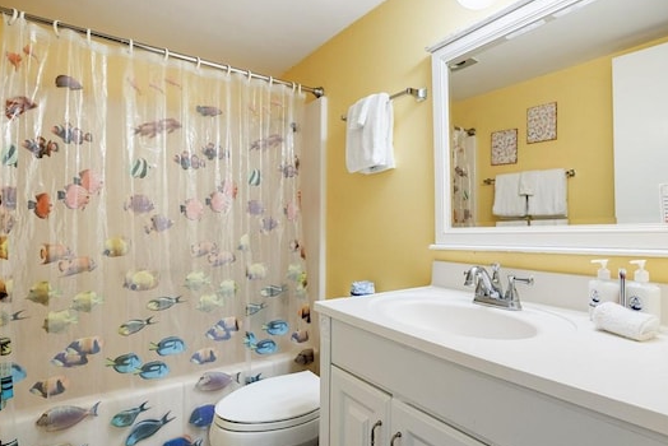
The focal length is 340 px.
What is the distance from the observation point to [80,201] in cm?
148

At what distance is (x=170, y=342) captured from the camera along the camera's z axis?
167 cm

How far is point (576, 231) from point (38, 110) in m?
1.97

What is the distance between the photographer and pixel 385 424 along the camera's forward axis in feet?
2.70

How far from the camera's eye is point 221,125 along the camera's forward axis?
179 cm

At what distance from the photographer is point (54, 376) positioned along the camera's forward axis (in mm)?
1432

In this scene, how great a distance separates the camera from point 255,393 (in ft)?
4.59

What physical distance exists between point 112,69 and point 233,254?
0.96 meters

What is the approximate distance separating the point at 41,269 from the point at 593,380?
180 cm

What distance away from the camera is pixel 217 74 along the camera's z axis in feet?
5.95

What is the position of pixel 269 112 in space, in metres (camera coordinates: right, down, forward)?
(-0.35, -0.61, 1.95)

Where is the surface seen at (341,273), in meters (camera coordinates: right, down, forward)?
(0.05, 0.29, 1.96)

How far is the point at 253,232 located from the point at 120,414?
986 mm

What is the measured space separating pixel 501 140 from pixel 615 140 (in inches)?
13.6

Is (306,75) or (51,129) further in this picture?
(306,75)

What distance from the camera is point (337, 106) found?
6.59 feet

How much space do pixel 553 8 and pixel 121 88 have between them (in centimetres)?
170

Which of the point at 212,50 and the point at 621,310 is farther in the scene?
the point at 212,50

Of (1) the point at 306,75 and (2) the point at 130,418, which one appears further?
(1) the point at 306,75

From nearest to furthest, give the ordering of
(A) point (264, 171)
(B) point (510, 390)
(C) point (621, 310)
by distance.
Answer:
(B) point (510, 390) → (C) point (621, 310) → (A) point (264, 171)

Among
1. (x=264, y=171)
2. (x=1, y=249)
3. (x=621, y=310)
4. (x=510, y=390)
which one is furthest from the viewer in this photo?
(x=264, y=171)

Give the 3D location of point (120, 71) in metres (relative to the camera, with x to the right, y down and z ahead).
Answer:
(-0.93, -0.66, 1.60)

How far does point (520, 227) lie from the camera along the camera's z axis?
113 centimetres
